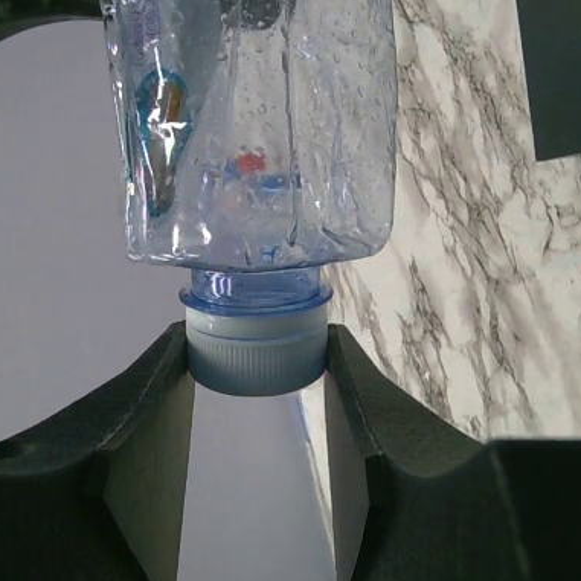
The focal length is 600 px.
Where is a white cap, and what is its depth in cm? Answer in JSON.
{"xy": [241, 354], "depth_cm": 11.8}
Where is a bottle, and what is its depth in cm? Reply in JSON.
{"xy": [255, 95], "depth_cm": 10.6}
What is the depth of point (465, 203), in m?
0.383
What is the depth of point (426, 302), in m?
0.444
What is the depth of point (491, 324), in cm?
37.8
